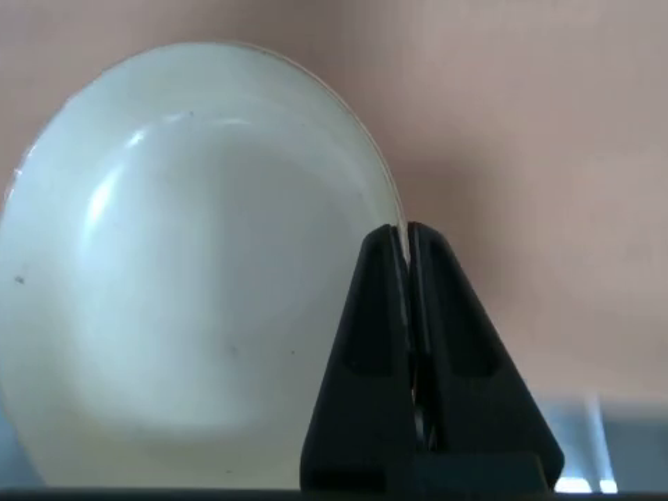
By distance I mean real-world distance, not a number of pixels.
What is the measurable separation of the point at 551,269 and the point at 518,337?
29 millimetres

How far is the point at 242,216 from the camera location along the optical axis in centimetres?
17.7

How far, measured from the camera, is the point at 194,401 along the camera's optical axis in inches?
6.97

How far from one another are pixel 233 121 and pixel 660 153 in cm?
16.3

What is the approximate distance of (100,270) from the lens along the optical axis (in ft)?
0.615

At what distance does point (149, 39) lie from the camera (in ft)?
0.791

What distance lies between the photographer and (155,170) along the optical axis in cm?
18.5

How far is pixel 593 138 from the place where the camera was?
17.2 centimetres

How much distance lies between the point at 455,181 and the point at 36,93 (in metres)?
0.229

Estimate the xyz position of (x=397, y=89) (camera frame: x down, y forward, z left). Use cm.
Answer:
(-7.1, 19.8, -2.8)

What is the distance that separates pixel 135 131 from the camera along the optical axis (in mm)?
183

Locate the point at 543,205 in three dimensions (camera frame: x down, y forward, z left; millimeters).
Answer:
(-18, 174, -83)

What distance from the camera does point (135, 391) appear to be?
0.180 m

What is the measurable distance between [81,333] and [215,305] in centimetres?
5.4

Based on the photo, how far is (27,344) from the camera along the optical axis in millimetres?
177

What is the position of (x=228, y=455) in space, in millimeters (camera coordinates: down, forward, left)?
(75, 169, 38)

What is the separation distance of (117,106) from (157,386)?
108 mm

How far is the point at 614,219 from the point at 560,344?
52 mm
